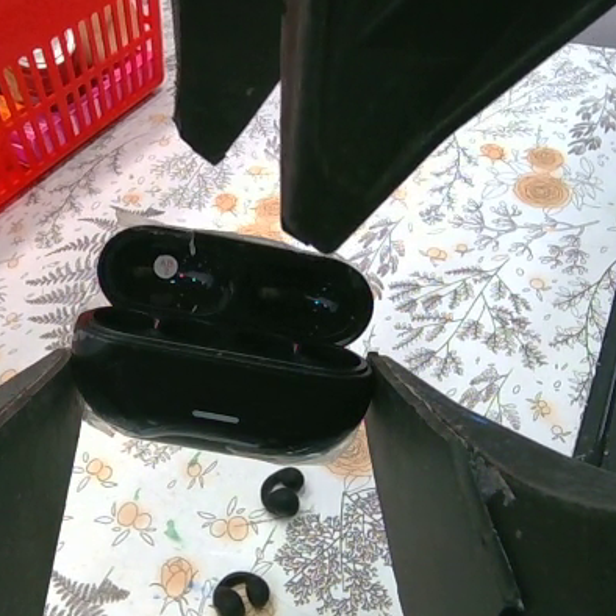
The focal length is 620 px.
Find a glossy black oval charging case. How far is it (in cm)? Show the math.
Location: (216, 350)
Edge pixels: (78, 318), (370, 367)
Span in pixels = √((370 − 78)² + (367 − 318)²) = 296 px
True span ≈ 6.5 cm
Depth = focal length × true span ÷ span in pixels = 620 × 6.5 ÷ 296 = 13.6 cm
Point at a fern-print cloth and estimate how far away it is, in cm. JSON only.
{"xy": [490, 257], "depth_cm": 42.4}
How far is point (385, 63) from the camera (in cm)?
9.4
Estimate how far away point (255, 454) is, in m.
0.136
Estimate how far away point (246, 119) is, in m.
0.168
